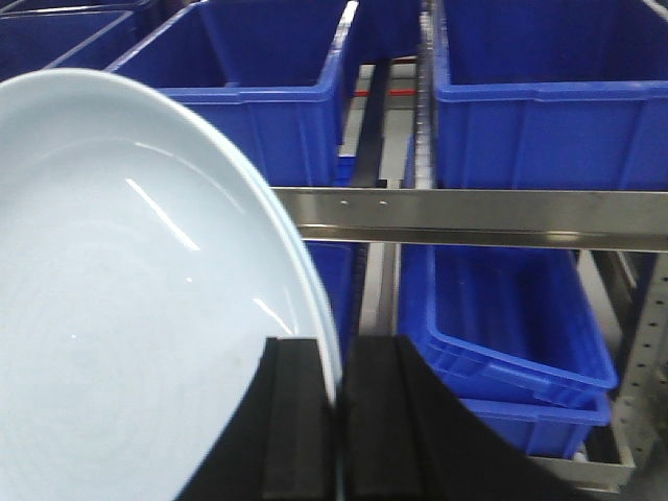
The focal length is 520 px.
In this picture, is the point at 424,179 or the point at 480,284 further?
the point at 480,284

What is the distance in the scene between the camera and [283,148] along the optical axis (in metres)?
0.74

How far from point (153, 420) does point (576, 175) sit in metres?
0.66

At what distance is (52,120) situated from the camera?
15.3cm

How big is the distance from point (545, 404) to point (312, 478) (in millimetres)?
974

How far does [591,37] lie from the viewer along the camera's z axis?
39.66 inches

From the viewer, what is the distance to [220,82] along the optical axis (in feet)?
3.86

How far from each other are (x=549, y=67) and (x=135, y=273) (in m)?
1.11

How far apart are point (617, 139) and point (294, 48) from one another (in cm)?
73.9

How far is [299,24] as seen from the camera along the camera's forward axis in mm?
1123

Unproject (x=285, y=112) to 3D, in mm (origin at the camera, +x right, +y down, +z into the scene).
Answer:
(-65, -165, 708)

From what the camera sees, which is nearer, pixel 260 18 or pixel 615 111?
pixel 615 111

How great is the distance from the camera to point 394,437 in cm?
8.4

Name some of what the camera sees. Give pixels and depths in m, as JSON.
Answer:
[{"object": "round pale blue-white plate", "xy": [135, 312], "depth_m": 0.155}]

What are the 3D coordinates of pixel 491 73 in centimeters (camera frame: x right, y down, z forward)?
(33.5, -33.8, 110.6)

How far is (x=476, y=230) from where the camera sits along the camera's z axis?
2.481 feet

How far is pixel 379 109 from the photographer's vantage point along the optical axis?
3.592 ft

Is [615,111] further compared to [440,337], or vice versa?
[440,337]
